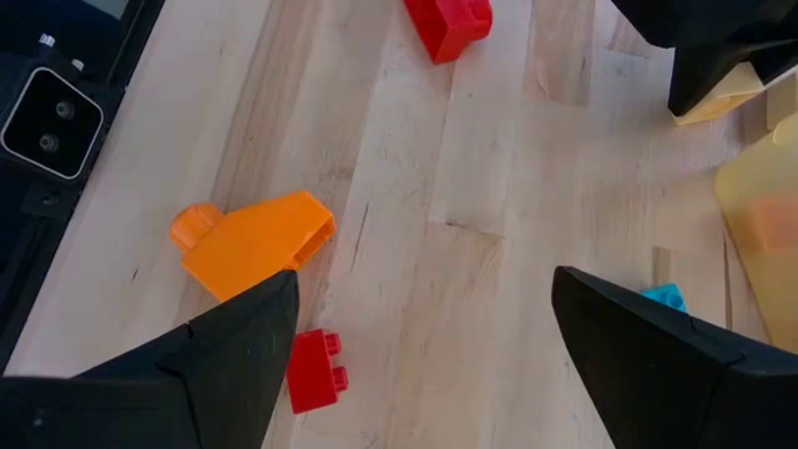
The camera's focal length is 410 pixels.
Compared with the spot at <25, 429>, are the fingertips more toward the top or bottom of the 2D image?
top
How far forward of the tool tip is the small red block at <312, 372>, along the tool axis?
around 4.6 cm
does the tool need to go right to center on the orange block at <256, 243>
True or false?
false
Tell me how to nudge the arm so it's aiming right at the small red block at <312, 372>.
4.7 cm left, then 6.6 cm down
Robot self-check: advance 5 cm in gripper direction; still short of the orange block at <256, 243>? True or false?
true
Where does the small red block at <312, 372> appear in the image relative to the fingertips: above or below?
below
